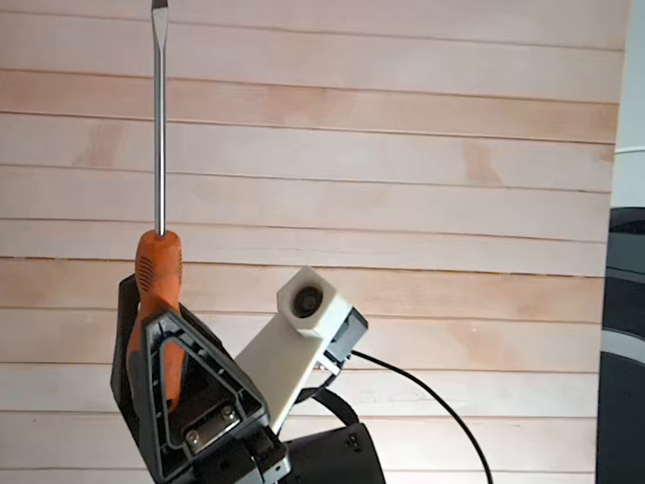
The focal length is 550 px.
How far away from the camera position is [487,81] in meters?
0.86

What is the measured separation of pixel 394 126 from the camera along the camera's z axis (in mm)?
826

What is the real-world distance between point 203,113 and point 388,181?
28.3 centimetres

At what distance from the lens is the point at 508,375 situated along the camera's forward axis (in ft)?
2.99

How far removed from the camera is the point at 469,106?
0.85 m

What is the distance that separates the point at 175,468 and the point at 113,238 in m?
0.52

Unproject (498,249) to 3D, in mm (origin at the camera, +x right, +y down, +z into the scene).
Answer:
(244, 8, 889)

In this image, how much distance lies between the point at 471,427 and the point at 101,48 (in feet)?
2.44

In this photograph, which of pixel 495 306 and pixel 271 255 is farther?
pixel 495 306

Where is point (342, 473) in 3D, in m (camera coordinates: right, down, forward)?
(0.008, 0.131, 0.352)

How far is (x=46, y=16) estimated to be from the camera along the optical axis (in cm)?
66.8

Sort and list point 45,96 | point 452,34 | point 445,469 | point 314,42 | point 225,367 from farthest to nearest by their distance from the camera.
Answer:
point 445,469 → point 452,34 → point 314,42 → point 45,96 → point 225,367

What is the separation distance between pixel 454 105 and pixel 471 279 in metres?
0.24

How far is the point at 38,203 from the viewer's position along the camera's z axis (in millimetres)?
689

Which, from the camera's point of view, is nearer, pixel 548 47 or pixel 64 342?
pixel 64 342

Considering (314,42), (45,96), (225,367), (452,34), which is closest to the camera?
(225,367)

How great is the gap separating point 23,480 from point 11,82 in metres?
0.52

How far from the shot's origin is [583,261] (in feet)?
3.04

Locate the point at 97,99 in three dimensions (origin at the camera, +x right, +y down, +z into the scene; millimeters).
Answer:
(-309, -183, 700)

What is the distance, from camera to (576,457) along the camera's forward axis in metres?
0.95

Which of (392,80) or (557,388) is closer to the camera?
(392,80)

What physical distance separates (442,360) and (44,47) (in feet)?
2.32

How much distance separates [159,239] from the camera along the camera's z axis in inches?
9.96
